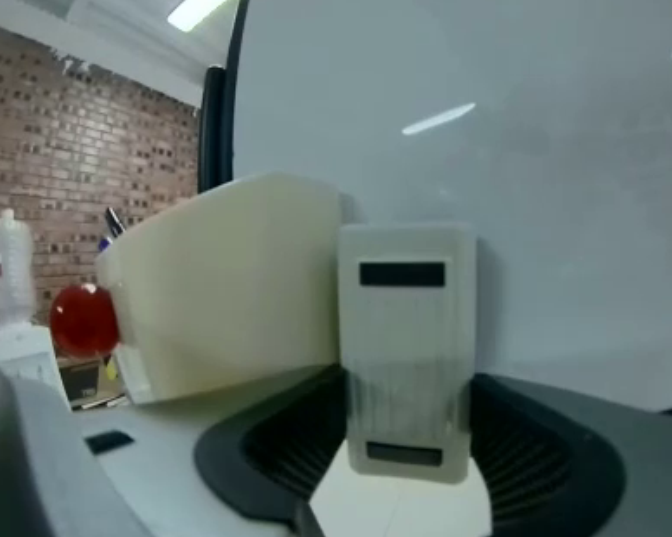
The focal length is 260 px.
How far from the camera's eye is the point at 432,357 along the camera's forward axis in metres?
0.08

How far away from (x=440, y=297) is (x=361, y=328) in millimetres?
30

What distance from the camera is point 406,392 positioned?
8.9 centimetres

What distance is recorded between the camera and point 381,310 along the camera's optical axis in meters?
0.09

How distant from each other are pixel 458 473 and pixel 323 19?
0.26 meters

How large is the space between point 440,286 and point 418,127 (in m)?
0.07

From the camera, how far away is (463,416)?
0.08 m

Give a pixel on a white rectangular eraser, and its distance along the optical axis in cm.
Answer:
(409, 354), 8.6 cm

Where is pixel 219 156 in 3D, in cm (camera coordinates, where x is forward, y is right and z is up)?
(21.1, -10.3, 9.1)

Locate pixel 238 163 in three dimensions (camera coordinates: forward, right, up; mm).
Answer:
(190, -76, 76)

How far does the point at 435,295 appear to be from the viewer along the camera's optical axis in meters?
0.08

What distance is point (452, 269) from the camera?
77 millimetres

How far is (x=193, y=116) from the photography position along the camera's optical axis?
2111 millimetres

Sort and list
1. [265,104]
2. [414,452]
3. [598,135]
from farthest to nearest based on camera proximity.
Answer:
[265,104]
[414,452]
[598,135]

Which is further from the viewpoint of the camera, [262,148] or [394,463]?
[262,148]

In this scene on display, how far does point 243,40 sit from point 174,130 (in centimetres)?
239.0

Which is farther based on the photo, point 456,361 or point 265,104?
point 265,104

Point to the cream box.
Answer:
(232, 283)

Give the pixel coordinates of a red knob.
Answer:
(85, 316)

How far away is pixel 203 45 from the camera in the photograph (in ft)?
6.07
